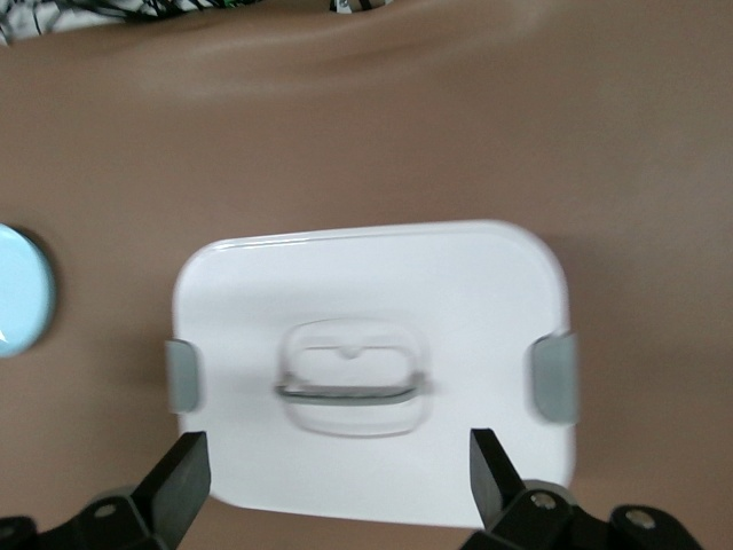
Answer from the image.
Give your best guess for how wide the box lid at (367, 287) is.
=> 33.6 cm.
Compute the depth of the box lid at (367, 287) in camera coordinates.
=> 35.3 cm.
